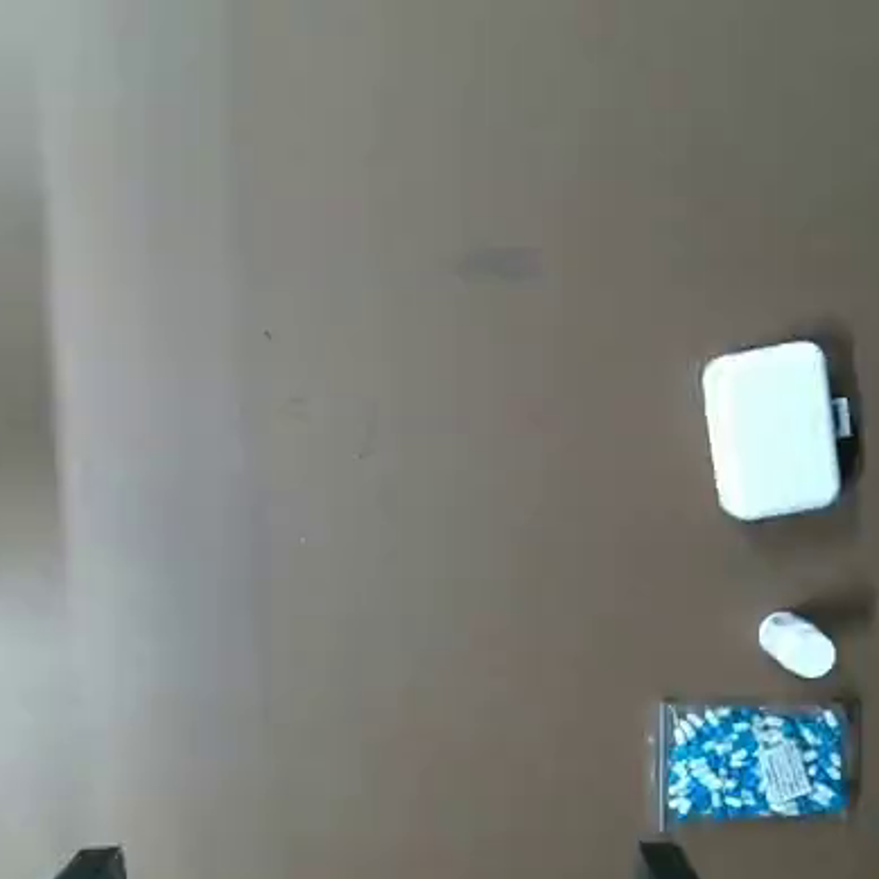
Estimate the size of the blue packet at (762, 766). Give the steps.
Actual size: about 13.6 cm
Edges: (663, 766), (853, 766)
Size in the image = 853 - 663 = 190 px
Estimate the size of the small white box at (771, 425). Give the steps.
Actual size: about 10.8 cm
Edges: (761, 348), (783, 514)
Size in the image = sqrt((783 - 761)^2 + (514 - 348)^2) = 167 px
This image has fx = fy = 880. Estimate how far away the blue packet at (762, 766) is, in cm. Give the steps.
Depth = focal length * actual size / size in the image = 880 * 13.6 / 190 = 63.0 cm
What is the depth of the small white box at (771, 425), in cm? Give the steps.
Depth = focal length * actual size / size in the image = 880 * 10.8 / 167 = 56.9 cm
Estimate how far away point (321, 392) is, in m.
0.595
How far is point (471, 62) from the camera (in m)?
0.563
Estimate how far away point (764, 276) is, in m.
0.580
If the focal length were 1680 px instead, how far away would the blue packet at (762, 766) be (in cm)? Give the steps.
Depth = focal length * actual size / size in the image = 1680 * 13.6 / 190 = 120.3 cm
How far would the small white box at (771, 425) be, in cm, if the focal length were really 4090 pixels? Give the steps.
Depth = focal length * actual size / size in the image = 4090 * 10.8 / 167 = 264.5 cm
